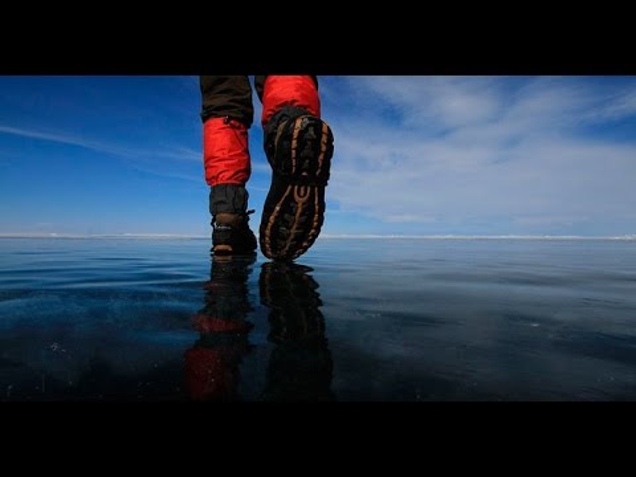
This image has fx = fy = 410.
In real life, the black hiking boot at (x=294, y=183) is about 29.0 cm long.
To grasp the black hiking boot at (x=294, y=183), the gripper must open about 10.3 cm.
